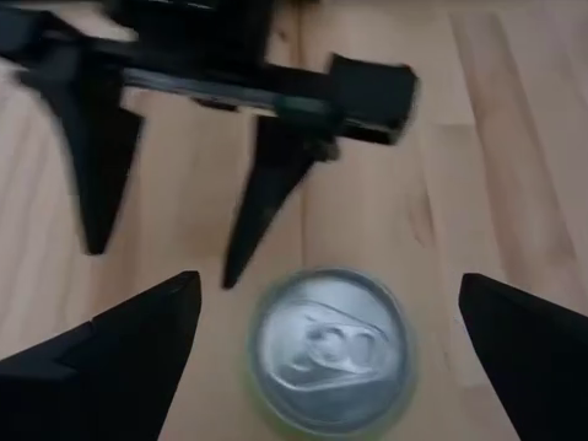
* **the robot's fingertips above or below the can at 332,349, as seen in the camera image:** above
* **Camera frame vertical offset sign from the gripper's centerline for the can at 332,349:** down
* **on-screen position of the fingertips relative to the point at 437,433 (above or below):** above
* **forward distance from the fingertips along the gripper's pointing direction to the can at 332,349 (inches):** 4.0
